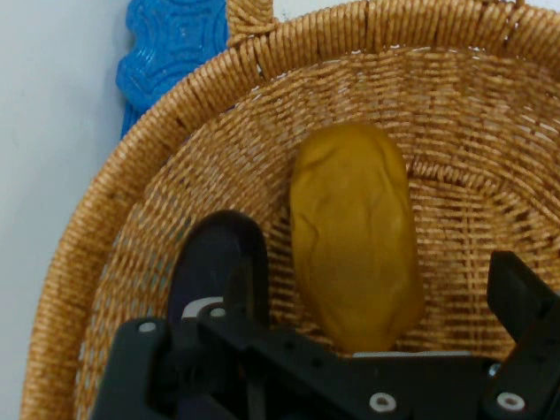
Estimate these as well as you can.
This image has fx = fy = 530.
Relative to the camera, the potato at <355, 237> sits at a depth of 8 inches.
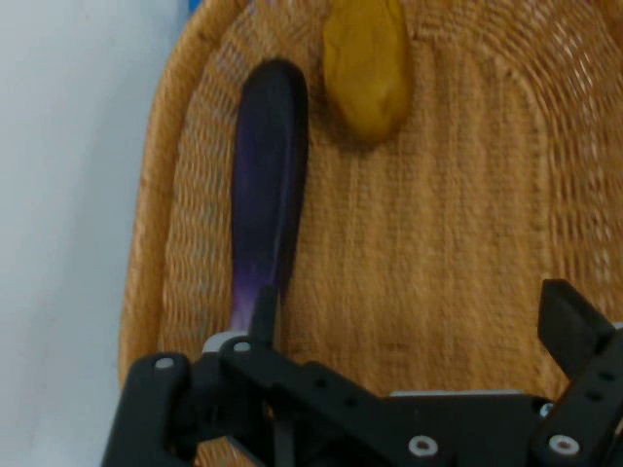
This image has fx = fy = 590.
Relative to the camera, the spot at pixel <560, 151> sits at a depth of 12 inches.
